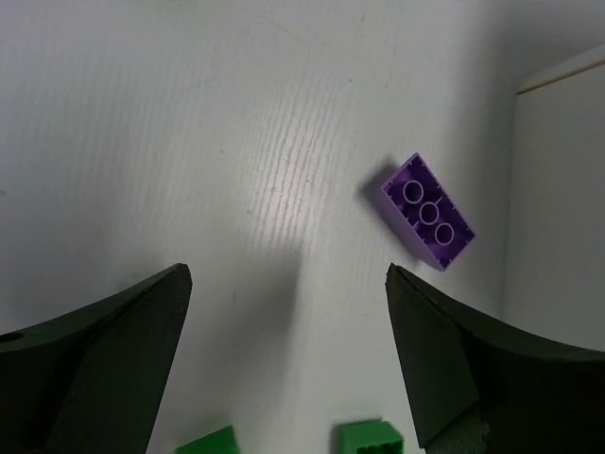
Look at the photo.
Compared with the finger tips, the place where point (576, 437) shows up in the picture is lower.
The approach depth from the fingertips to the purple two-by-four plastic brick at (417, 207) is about 0.06 m.
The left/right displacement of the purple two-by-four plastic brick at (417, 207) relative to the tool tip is 0.07 m right.
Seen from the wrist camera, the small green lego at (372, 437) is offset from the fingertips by 0.05 m right.
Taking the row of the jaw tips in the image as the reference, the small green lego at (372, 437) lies below it.
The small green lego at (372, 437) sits 0.21 m from the camera.
